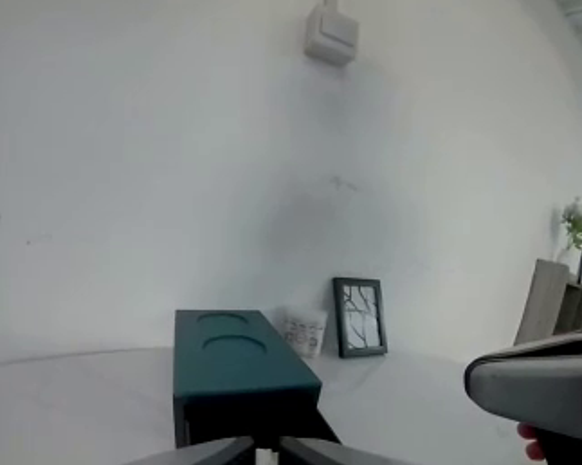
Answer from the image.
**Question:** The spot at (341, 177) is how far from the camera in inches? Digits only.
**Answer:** 20.0

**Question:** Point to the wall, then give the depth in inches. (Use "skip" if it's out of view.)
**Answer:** (143, 116), 14.8 inches

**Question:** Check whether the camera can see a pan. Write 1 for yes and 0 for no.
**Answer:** 0

